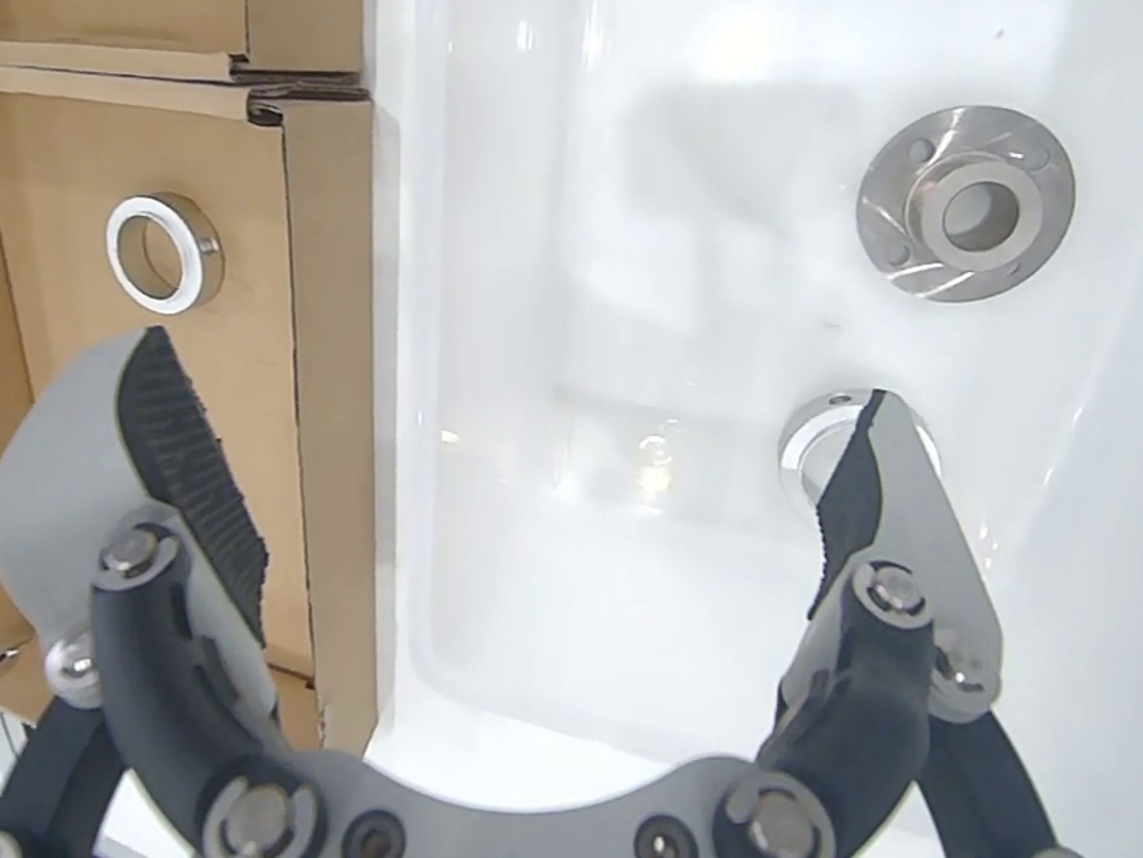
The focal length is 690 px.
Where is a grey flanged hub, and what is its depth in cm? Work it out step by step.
Location: (968, 200)
Edge pixels: (966, 107), (966, 301)
Apparent span = 301 - 107 = 194 px
Actual span ≈ 5.5 cm
Depth = focal length · actual span / apparent span = 690 · 5.5 / 194 = 19.6 cm
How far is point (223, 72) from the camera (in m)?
0.182
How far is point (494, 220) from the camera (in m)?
0.246
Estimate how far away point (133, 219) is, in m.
0.279
